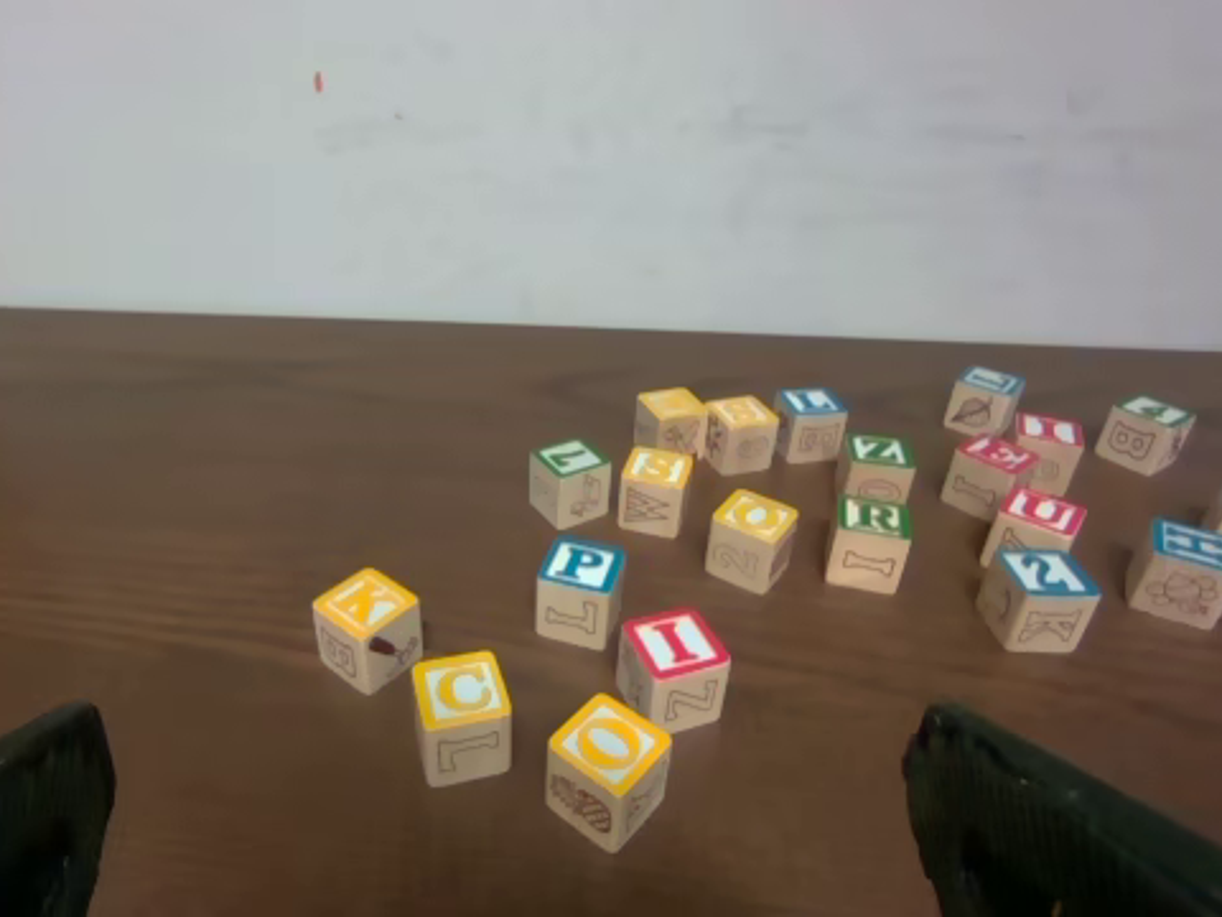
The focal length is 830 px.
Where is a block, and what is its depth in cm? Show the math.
Pixel: (607, 747)
Edges: (568, 820), (643, 717)
Apparent span = √((643 − 568)² + (820 − 717)²) = 127 px
Physical span ≈ 4.1 cm
Depth = focal length × physical span / apparent span = 830 × 4.1 / 127 = 26.8 cm
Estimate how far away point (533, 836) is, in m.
0.264
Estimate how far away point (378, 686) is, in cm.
31.5
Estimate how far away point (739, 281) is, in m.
0.587
